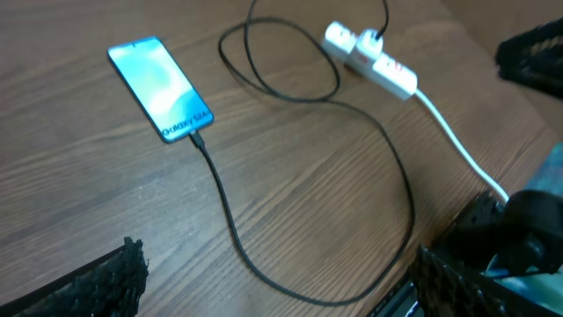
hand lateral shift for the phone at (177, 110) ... 140 millimeters to the left
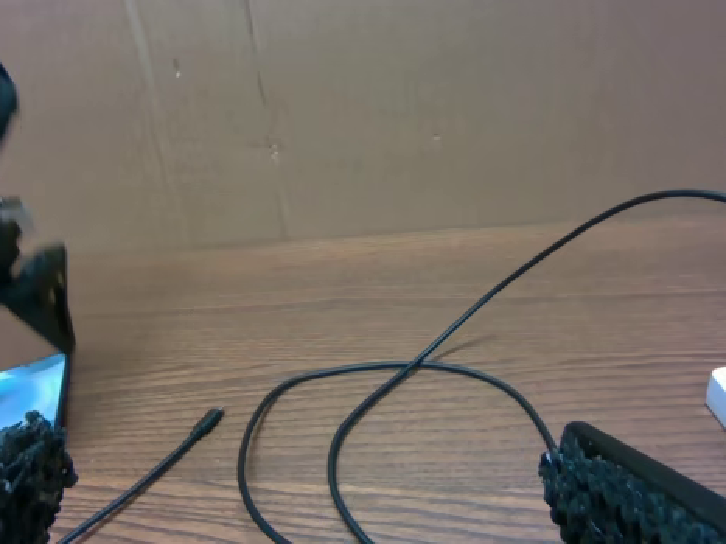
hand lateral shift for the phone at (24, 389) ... 249 millimeters to the left
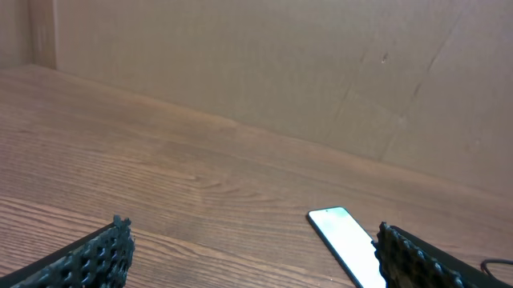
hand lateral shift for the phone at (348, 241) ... 125 millimeters to the right
